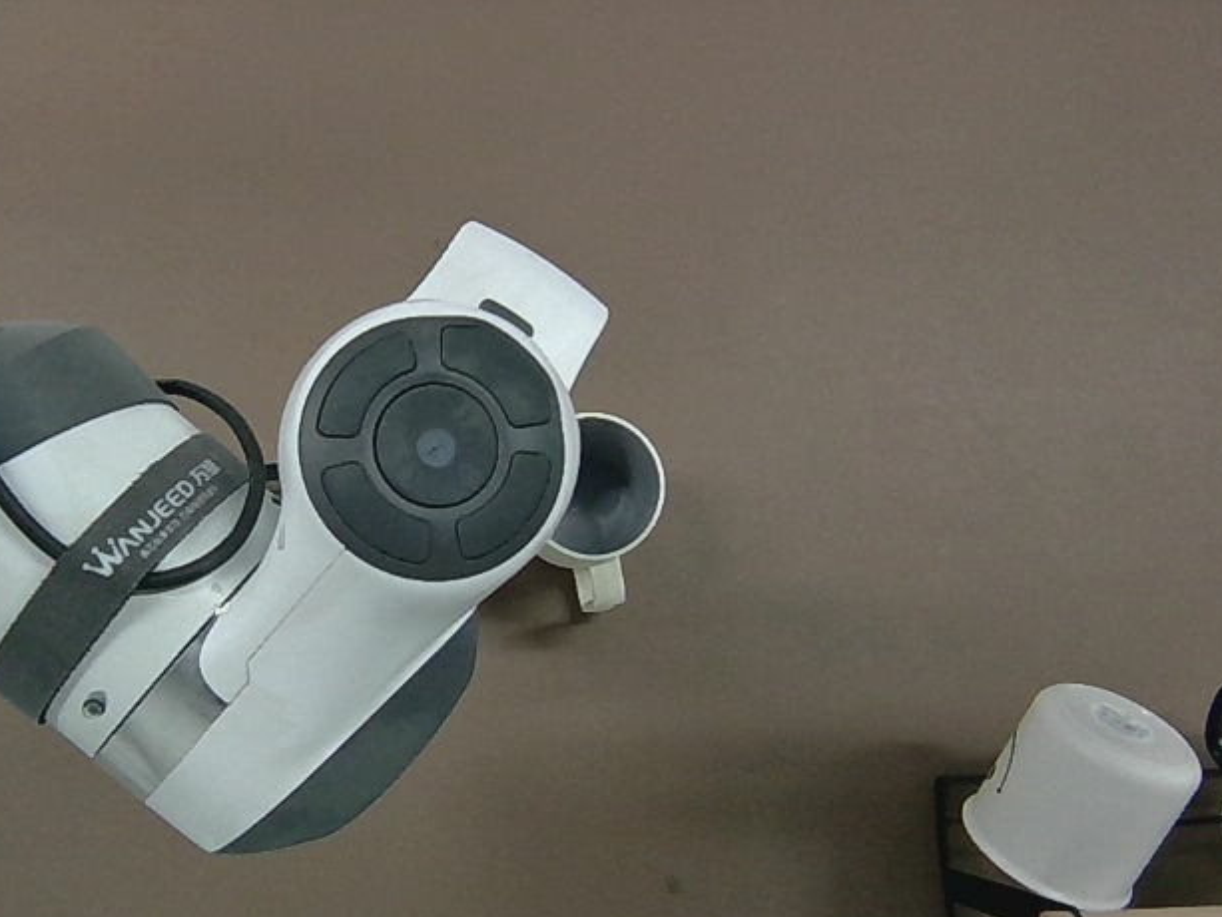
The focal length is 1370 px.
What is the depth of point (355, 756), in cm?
38.6
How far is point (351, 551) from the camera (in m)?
0.343
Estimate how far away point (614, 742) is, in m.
0.843
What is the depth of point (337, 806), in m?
0.392
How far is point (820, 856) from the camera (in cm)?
83.7
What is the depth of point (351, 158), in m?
0.885
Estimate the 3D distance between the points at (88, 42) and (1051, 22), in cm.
62.7
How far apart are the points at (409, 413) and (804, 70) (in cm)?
65.9
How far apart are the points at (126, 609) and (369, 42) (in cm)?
62.4
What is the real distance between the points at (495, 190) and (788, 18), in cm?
22.2
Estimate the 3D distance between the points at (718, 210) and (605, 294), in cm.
9.2
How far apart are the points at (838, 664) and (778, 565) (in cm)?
7.2
